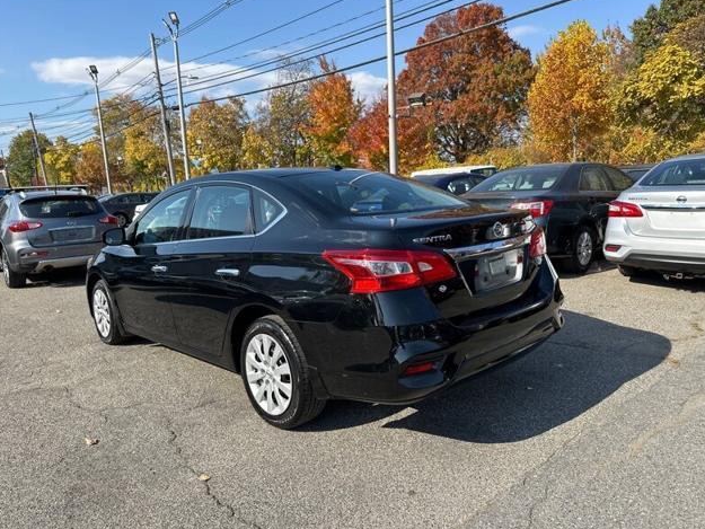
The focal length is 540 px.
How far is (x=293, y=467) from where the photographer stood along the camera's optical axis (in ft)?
9.62

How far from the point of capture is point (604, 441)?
9.73ft

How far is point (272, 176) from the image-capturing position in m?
3.66

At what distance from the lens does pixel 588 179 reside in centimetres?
780

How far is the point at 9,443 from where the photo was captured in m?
3.38

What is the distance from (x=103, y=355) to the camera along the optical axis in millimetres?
5068

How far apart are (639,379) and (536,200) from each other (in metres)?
3.81

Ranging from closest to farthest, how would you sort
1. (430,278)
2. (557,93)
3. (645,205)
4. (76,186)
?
(430,278) < (645,205) < (76,186) < (557,93)

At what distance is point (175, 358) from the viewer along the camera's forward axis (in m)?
4.88

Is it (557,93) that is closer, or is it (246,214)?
(246,214)

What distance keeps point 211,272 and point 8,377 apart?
2.42 meters

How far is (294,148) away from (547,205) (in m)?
34.8

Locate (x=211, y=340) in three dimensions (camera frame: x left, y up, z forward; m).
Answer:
(0.98, -0.53, 3.76)

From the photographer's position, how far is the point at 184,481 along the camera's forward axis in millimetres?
2860

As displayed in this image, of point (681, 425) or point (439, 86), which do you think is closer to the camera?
point (681, 425)

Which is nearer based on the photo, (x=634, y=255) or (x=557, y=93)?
(x=634, y=255)

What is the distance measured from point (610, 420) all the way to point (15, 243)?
349 inches

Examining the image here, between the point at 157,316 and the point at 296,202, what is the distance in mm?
1769

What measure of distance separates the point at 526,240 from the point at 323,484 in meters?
1.92

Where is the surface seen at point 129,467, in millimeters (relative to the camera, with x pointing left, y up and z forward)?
(1247, -1133, 3019)

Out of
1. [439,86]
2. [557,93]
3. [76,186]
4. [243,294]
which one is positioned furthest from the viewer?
[439,86]

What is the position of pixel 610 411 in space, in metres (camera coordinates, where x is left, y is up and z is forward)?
(-1.59, -0.90, 3.32)

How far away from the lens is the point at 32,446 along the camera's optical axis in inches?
131
